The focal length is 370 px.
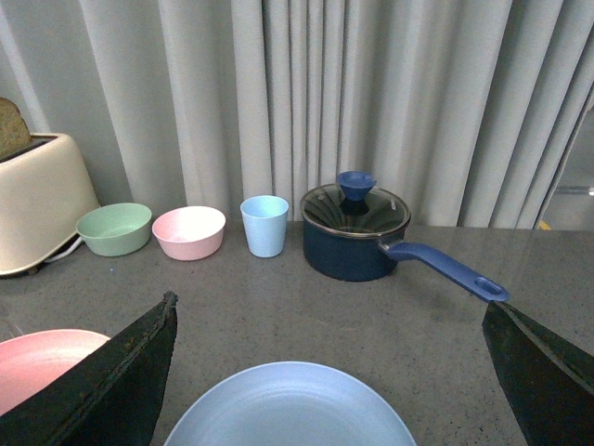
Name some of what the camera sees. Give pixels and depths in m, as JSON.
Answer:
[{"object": "blue plate", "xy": [290, 409], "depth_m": 0.363}, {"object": "pink plate", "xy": [37, 357], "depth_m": 0.398}]

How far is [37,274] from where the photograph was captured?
0.559 m

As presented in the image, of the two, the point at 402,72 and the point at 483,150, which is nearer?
the point at 402,72

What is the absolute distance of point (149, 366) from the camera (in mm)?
84

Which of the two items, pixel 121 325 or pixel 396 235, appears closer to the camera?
pixel 121 325

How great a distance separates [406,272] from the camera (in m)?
0.571

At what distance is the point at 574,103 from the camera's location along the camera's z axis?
1.819ft

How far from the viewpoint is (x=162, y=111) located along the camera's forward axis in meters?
0.642

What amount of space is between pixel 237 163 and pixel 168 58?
20.4 cm

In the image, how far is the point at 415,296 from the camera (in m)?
0.523

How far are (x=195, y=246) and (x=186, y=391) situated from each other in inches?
9.40

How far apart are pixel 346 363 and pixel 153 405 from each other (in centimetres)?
36.4

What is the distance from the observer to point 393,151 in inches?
24.93

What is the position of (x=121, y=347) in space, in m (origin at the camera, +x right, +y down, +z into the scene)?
(-0.037, 0.025, 0.077)

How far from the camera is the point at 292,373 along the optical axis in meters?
0.381

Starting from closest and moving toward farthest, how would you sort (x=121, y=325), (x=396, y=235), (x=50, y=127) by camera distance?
(x=121, y=325) < (x=396, y=235) < (x=50, y=127)

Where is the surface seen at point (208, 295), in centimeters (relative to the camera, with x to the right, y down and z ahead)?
(-12.6, 9.5, 52.3)

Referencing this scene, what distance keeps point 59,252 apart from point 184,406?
1.267 feet
